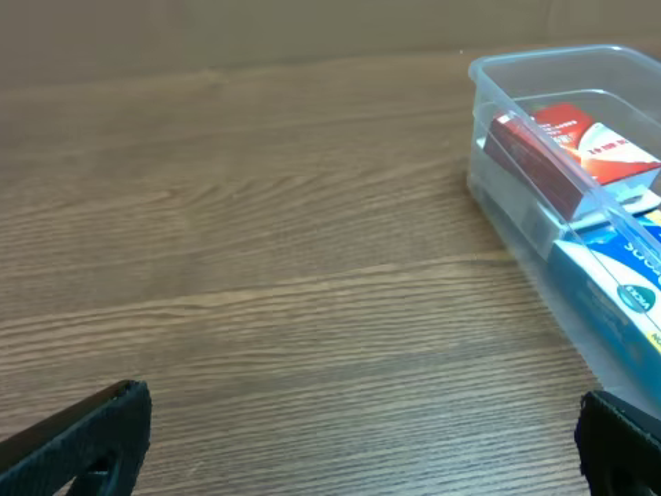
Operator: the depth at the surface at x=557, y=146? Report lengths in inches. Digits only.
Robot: 9.3
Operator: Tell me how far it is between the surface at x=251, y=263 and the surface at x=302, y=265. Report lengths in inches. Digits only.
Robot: 1.4
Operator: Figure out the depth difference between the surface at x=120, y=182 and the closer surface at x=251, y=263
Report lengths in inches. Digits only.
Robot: 3.1
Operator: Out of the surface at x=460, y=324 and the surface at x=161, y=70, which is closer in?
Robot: surface at x=460, y=324
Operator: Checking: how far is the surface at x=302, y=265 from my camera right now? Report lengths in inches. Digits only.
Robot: 12.3
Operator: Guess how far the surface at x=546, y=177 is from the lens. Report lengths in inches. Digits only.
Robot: 10.2
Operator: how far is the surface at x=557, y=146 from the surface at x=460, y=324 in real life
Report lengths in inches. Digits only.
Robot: 4.6
